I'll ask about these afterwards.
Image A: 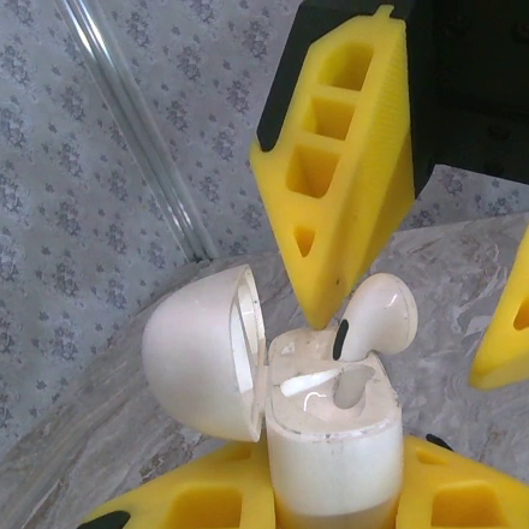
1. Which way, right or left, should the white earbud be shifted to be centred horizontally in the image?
left
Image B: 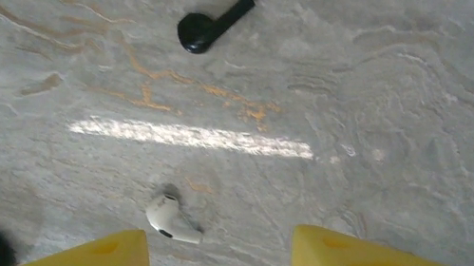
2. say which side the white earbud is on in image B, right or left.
left
